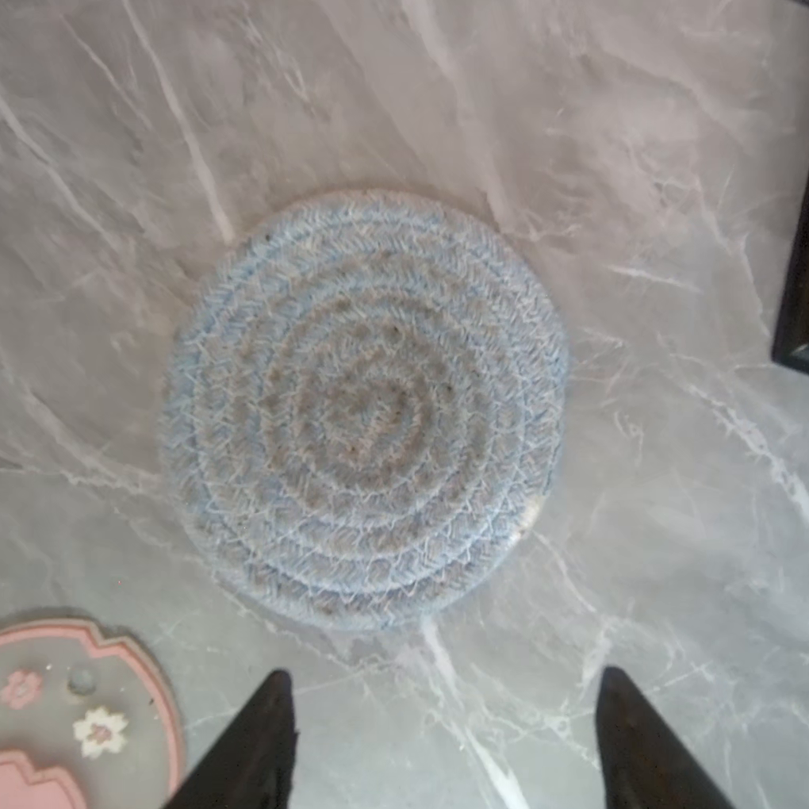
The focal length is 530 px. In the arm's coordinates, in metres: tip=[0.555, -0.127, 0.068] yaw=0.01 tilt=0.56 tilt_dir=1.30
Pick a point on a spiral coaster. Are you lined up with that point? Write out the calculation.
Spiral coaster: pixel (367, 370)
Where the gripper would land: (409, 616)
Error right in the image ≈ -0.011 m
Error up in the image ≈ 0.061 m
Image right, in the arm's axes = (cos(yaw), sin(yaw)) = (cos(0.01), sin(0.01)) = (1.000, 0.010)
Image up, in the arm's axes = (-sin(yaw), cos(yaw)) = (-0.010, 1.000)
Move = error right · image right + error up · image up = -0.011 · (1.000, 0.010) + 0.061 · (-0.010, 1.000) = (-0.012, 0.061) m
Target = tip + move = (0.555, -0.127) + (-0.012, 0.061) = (0.543, -0.066) m
Length of the move = √((-0.012)² + 0.061²) = 0.062 m
Lined up (within 0.02 m)? 0.062 ≥ 0.02, so no
